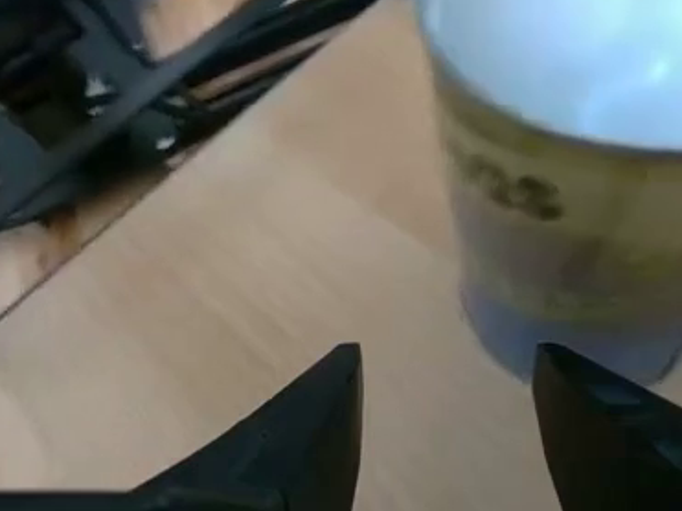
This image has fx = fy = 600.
<question>Which lies at the greater depth: the silver-topped can at pixel 653,131 or the spot at pixel 24,11?</question>
<answer>the spot at pixel 24,11</answer>
<question>Taking depth into account, what's the distance between the spot at pixel 17,107 and the silver-topped can at pixel 653,131?</question>
<answer>39.1 cm</answer>
<question>dist the spot at pixel 456,302 to the spot at pixel 197,313?</question>
<answer>7.9 cm</answer>
<question>Are the camera and the spot at pixel 197,313 separated by more than 13 cm?</question>
<answer>yes</answer>
<question>please estimate depth for the spot at pixel 45,434</question>
<answer>17.9 cm</answer>
<question>What's the extra depth of the spot at pixel 17,107 beyond the spot at pixel 456,302?</question>
<answer>20.9 cm</answer>
<question>What is the depth value of the spot at pixel 239,291?</question>
<answer>18.7 cm</answer>
